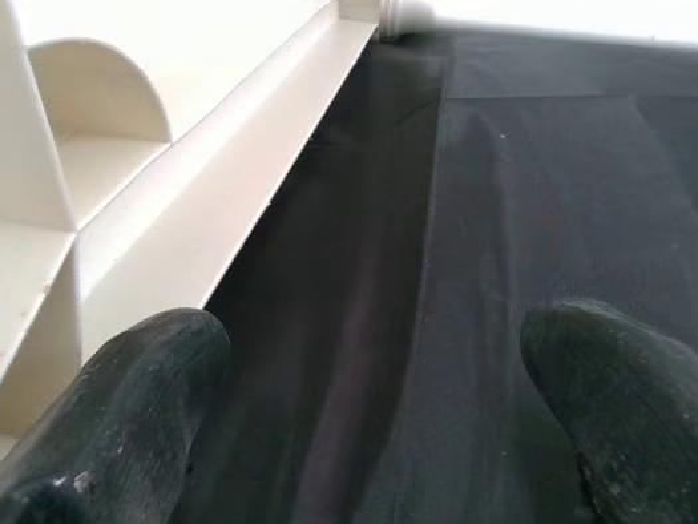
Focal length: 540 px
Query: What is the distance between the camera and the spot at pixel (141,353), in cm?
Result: 7.2
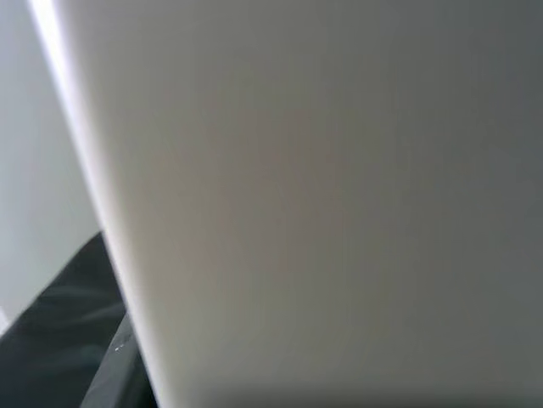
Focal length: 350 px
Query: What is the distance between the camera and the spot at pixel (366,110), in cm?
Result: 4.3
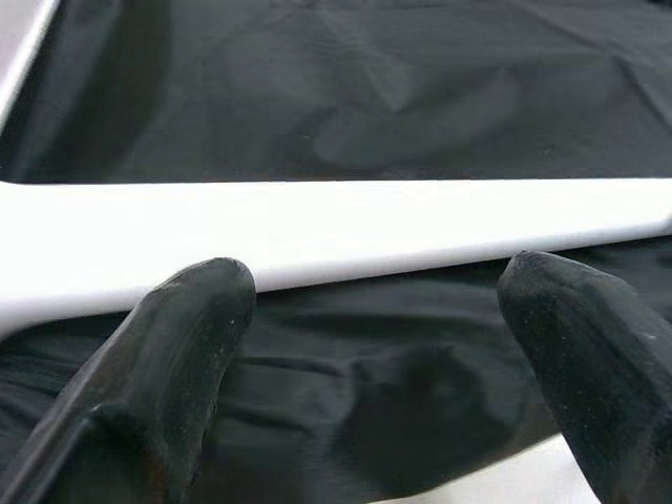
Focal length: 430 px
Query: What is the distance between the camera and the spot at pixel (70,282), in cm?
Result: 10.2
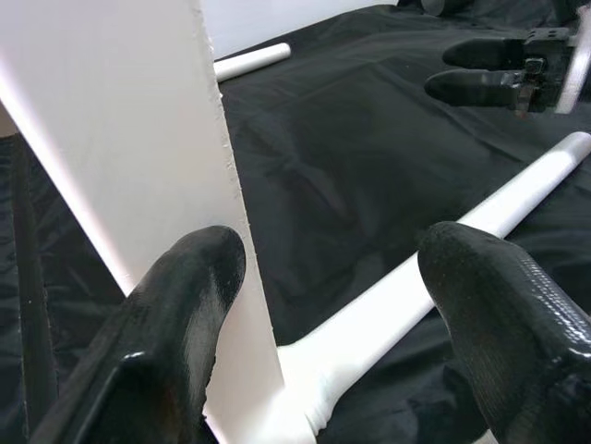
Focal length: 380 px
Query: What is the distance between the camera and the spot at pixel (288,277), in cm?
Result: 26.9
